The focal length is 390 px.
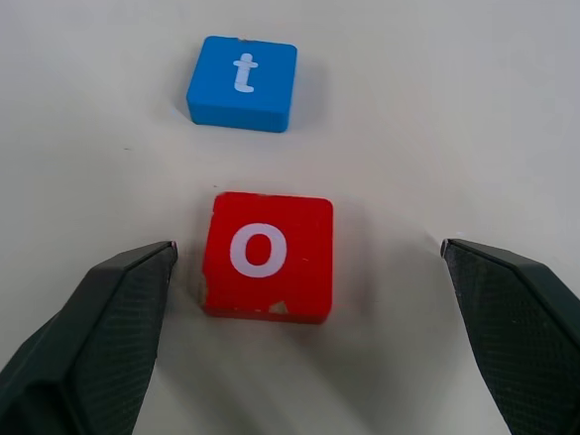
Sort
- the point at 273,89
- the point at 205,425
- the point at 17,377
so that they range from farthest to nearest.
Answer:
the point at 273,89, the point at 205,425, the point at 17,377

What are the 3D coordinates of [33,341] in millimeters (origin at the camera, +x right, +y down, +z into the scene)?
(-40, 19, 60)

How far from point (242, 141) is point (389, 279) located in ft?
0.189

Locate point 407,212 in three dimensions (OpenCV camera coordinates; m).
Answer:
(0.032, -0.001, 0.107)

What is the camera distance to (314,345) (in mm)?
92

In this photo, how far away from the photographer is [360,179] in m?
0.111

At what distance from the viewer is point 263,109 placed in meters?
0.112

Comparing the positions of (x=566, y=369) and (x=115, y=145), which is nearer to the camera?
(x=566, y=369)

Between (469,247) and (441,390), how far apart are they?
33 mm

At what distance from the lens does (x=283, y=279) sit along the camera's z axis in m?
0.088

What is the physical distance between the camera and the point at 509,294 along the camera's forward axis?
0.072 m

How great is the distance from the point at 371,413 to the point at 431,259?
41mm

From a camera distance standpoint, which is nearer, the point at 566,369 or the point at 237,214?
the point at 566,369

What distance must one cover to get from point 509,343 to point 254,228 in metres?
0.058

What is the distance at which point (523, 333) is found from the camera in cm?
6.7

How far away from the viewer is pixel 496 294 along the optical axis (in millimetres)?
76

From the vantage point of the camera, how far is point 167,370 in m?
0.088

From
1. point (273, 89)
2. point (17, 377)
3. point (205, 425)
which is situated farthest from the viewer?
point (273, 89)

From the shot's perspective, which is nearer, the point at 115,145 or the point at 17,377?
the point at 17,377

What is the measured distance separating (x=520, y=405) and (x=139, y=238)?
0.091 m

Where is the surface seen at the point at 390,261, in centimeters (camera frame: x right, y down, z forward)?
(2.6, 1.1, 10.2)

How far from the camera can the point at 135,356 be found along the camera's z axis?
74 millimetres

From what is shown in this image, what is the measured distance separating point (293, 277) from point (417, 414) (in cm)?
4.0
